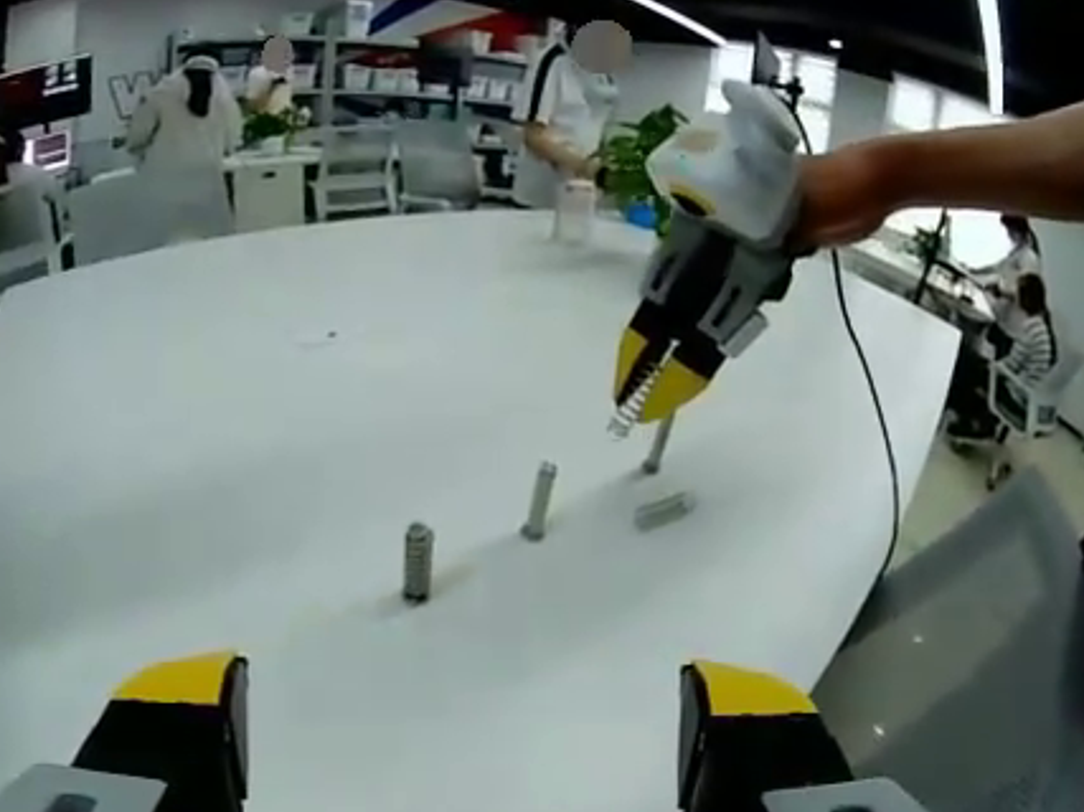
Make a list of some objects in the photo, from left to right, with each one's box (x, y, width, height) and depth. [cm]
gray mesh chair: [66, 170, 168, 96], 99.5 cm
green potted plant: [241, 107, 69, 45], 307.6 cm
gray mesh chair: [310, 124, 86, 99], 281.3 cm
gray mesh chair: [396, 119, 86, 94], 236.1 cm
metal cylinder: [404, 523, 30, 81], 28.1 cm
metal cylinder: [520, 462, 36, 78], 36.0 cm
clear plastic jar: [551, 180, 48, 66], 105.2 cm
green potted plant: [602, 104, 86, 132], 81.9 cm
metal cylinder: [635, 492, 61, 38], 38.6 cm

